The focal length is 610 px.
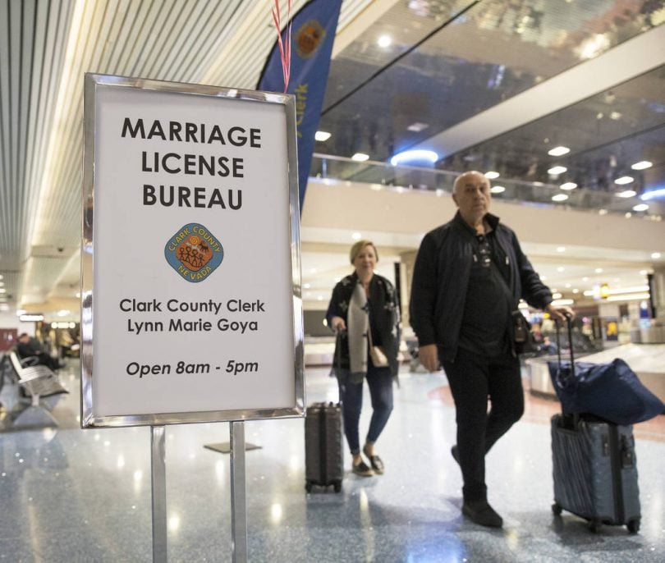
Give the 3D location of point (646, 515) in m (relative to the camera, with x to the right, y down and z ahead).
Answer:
(1.48, 1.10, 2.85)

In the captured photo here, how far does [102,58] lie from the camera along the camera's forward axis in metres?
6.58

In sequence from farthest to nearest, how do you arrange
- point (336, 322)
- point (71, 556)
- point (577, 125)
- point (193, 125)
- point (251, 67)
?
1. point (577, 125)
2. point (251, 67)
3. point (336, 322)
4. point (71, 556)
5. point (193, 125)

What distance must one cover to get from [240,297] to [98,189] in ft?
1.31

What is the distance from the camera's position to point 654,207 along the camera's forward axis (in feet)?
59.3

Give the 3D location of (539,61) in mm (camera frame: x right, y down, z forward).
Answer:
(3351, -3563, 9789)

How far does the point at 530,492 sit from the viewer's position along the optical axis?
131 inches

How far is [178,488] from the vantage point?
11.9 ft

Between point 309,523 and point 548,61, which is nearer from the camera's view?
point 309,523

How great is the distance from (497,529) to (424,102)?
10.1 m

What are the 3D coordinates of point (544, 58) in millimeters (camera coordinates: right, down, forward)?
(3398, -3569, 9695)

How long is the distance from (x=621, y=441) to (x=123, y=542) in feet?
7.38

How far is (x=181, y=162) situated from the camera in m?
1.42

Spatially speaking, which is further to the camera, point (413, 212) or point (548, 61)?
point (413, 212)

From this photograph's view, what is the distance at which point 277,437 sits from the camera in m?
5.36

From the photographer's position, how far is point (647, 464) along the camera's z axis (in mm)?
3891

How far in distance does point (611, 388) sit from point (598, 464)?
0.34 metres

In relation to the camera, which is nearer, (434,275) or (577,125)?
(434,275)

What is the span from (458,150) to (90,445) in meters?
11.6

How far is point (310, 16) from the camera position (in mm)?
3740

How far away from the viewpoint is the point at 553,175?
656 inches

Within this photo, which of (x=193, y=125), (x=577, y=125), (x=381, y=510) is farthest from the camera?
(x=577, y=125)

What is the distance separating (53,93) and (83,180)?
6.77 meters
